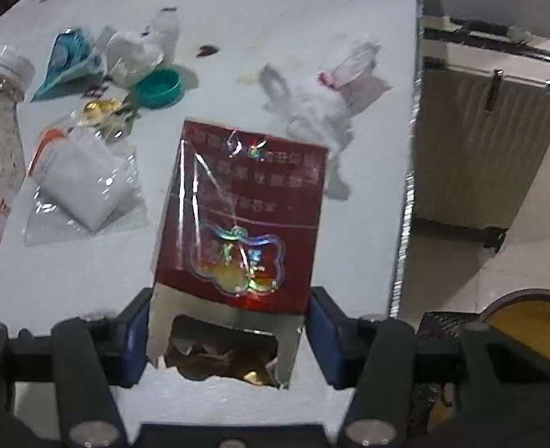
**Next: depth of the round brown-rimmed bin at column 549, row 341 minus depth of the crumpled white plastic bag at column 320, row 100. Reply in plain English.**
From the camera, the round brown-rimmed bin at column 549, row 341 is more distant than the crumpled white plastic bag at column 320, row 100 by 21.5 cm.

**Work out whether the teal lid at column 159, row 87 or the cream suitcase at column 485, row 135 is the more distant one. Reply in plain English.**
Of the pair the teal lid at column 159, row 87 and the cream suitcase at column 485, row 135, the one farther out is the cream suitcase.

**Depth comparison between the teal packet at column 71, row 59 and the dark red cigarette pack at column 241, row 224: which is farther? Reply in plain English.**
As for the teal packet at column 71, row 59 and the dark red cigarette pack at column 241, row 224, the farther away is the teal packet.

